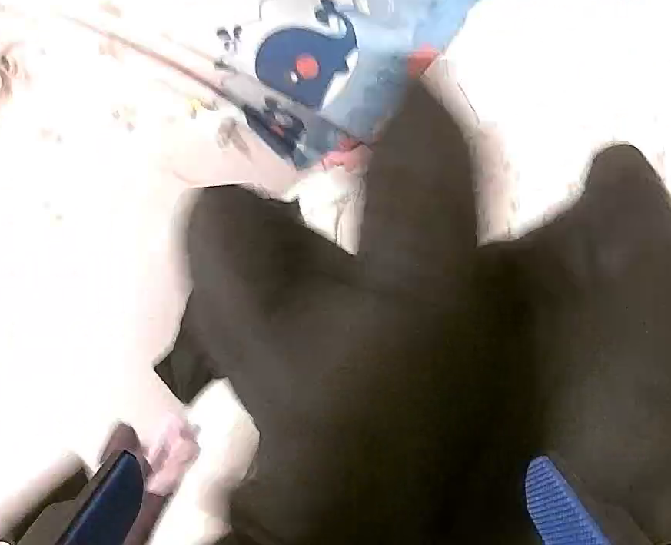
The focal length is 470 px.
### Estimate the distance that separates pixel (12, 454) and the blue whale-print bumper at (333, 51). I need it in millimetres.
1312 mm

### What distance is the blue whale-print bumper at (333, 51) from the camera at? I need it in millimetres.
1081 mm

### Tell me the distance from the camera to pixel (147, 98). I need it in millimetres.
1454 mm

### Is pixel (600, 58) in excess of 300 mm from the lens?
yes

### What's the camera depth reading for pixel (161, 351)? I need it in millimetres.
1317 mm

### which one closer to camera, pixel (77, 229) or pixel (12, 454)?
pixel (12, 454)

